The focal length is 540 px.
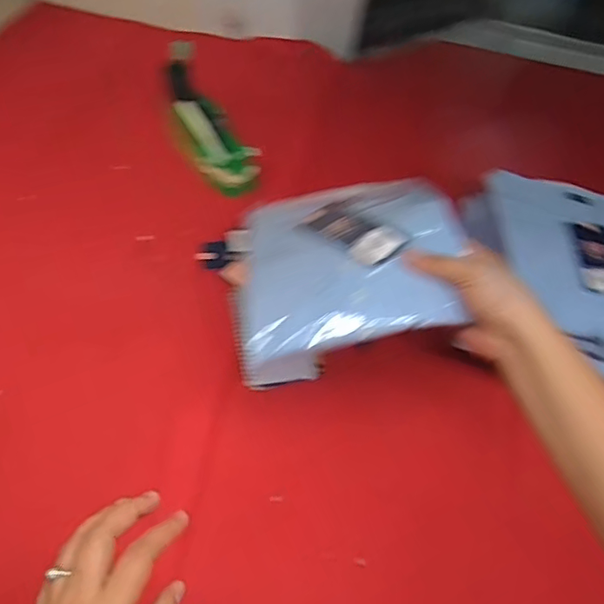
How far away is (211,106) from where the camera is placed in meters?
0.736

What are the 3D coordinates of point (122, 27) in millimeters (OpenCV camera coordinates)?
(-321, -491, 920)

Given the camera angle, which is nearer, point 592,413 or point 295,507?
point 592,413

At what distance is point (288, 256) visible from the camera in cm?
54.5

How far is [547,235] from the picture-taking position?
617 mm

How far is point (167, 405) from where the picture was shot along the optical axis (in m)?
0.645

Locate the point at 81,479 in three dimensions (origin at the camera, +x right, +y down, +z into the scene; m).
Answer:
(-0.239, 0.190, 0.607)

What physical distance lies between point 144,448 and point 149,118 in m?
0.490

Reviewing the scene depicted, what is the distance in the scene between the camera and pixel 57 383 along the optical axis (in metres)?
0.656

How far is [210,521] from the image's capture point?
0.590 m

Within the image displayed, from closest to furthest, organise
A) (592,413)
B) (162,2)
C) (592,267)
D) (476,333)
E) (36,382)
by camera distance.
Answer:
1. (592,413)
2. (476,333)
3. (592,267)
4. (36,382)
5. (162,2)

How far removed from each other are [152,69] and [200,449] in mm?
603

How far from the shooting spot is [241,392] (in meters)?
0.649

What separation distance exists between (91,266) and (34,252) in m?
0.085

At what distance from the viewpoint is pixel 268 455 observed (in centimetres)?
62.3

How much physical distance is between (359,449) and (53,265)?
0.471 metres

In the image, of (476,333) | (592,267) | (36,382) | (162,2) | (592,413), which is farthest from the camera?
(162,2)

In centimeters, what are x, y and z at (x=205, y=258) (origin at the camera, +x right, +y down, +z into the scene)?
(-13.2, -6.1, 73.2)

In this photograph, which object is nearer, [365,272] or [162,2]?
[365,272]

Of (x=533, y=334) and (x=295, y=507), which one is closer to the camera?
(x=533, y=334)

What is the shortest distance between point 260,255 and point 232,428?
0.207 m

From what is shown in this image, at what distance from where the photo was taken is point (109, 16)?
93.7 centimetres

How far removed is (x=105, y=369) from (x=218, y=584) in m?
0.271
